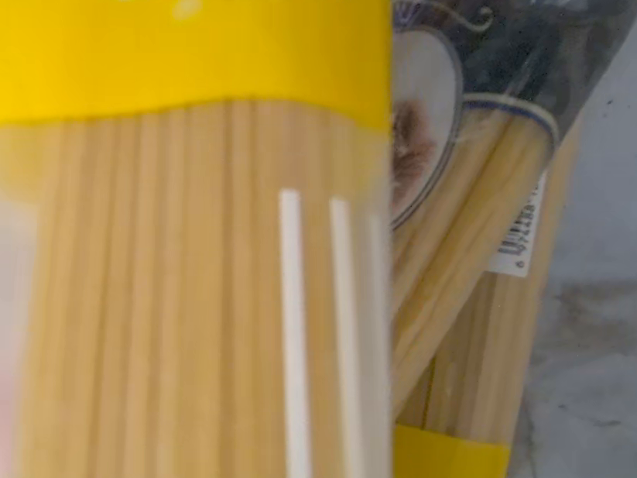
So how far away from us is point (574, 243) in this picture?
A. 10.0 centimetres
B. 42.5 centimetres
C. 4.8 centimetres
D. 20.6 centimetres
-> D
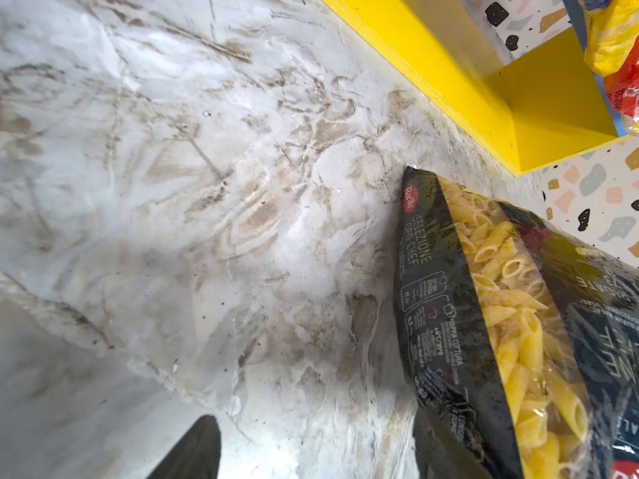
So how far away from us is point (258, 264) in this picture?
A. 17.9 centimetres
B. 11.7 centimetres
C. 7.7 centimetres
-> A
